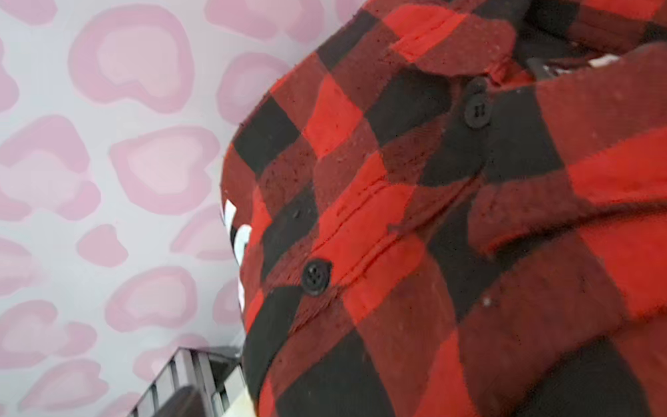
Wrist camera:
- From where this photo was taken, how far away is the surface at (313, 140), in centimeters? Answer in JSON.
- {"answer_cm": 22.3}
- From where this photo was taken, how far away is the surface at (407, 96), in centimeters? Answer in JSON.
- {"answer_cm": 18.0}
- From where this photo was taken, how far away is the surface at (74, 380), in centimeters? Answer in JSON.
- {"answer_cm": 41.0}
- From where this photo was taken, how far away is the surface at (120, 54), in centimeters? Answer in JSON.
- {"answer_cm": 28.1}
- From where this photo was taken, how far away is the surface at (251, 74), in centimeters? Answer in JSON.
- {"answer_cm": 32.1}
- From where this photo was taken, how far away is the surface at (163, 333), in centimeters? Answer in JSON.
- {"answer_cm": 42.4}
